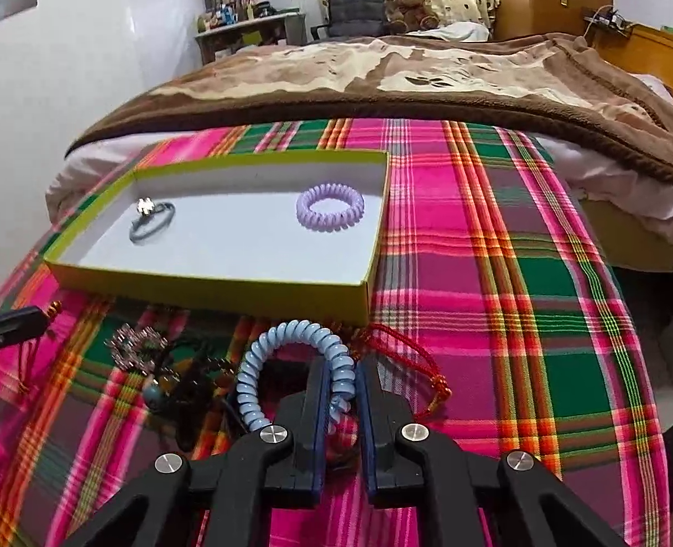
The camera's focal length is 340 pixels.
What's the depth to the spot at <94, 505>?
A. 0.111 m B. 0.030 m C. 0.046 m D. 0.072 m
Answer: A.
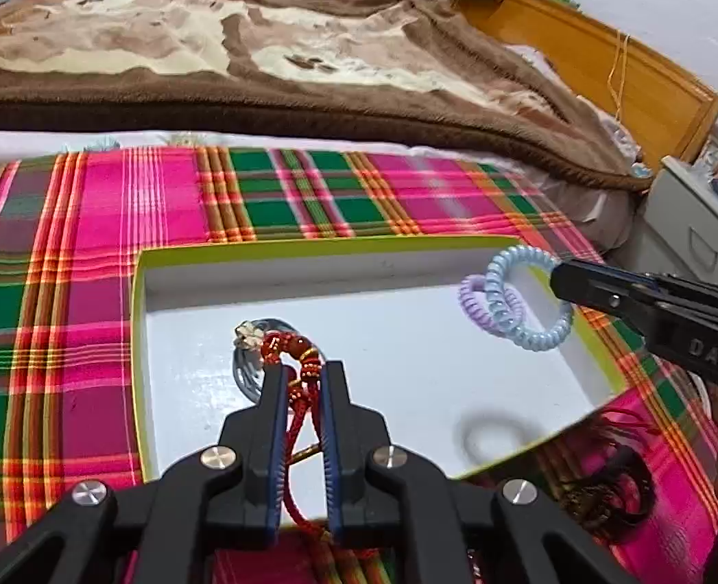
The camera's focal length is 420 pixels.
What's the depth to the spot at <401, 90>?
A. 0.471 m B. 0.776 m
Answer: B.
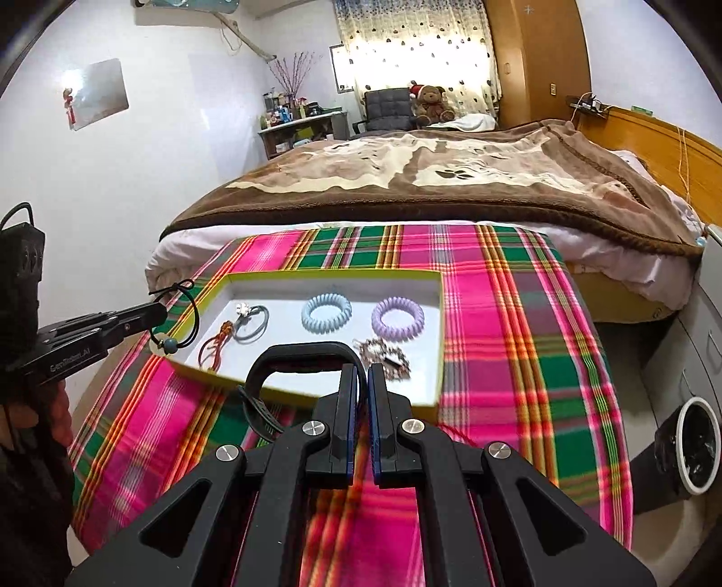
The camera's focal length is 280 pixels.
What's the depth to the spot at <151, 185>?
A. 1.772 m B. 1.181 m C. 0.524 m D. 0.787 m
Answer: B.
